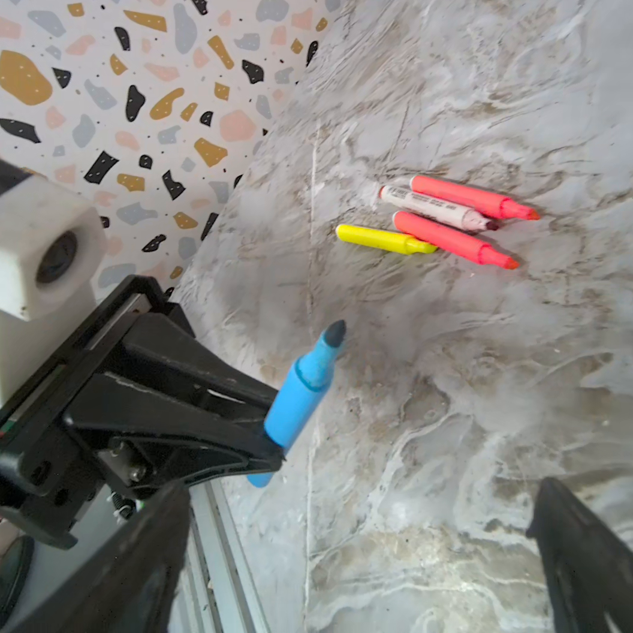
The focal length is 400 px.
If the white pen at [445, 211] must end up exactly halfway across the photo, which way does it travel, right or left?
left
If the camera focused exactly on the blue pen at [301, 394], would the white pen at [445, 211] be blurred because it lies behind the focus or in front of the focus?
behind the focus
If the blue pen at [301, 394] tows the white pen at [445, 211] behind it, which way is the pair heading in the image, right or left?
left
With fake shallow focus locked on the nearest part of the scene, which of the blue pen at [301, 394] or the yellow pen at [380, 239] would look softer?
the yellow pen
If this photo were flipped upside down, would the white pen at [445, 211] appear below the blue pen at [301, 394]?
yes
